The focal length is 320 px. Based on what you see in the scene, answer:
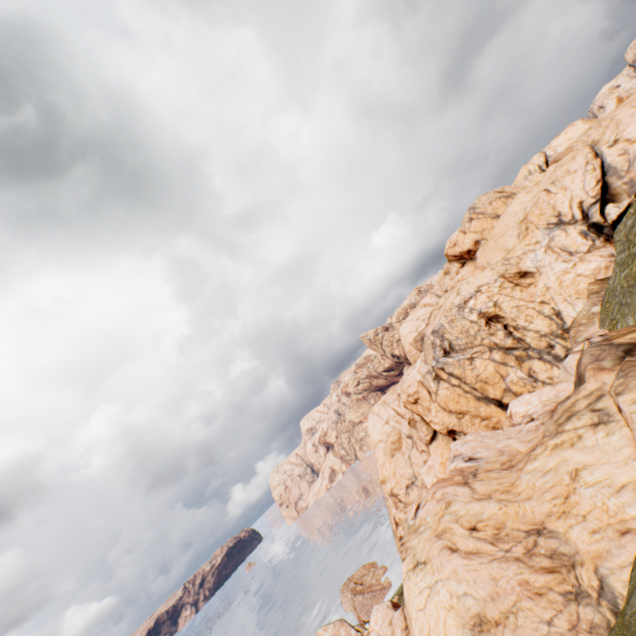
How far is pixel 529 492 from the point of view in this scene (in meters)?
15.7

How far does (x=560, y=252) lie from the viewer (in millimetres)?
34188

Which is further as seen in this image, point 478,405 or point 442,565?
point 478,405

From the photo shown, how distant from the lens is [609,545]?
11.5m

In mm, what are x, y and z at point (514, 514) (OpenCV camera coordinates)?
(9301, 9301, 15070)

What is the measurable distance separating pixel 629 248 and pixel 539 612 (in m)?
24.5

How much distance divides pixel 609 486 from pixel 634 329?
10153mm

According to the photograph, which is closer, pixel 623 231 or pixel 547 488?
pixel 547 488

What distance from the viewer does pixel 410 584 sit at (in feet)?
51.4

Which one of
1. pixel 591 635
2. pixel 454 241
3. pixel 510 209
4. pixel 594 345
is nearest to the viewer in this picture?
pixel 591 635

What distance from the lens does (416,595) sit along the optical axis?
49.4ft

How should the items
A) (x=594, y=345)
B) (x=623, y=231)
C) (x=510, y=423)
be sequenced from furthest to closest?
(x=623, y=231), (x=510, y=423), (x=594, y=345)

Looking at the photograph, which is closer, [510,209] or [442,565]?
[442,565]

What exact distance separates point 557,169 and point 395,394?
137 ft

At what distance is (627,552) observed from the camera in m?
11.0

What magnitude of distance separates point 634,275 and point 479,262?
2881cm

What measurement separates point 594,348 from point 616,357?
1608mm

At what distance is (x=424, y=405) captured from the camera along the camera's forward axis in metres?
42.7

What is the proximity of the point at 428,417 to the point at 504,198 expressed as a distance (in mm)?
39763

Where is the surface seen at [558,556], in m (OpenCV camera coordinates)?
(9.38, 9.26, 12.38)

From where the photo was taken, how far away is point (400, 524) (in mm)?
55406

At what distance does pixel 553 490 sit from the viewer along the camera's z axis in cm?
1490

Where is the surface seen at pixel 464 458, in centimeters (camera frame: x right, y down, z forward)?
(1042, 1000, 2261)
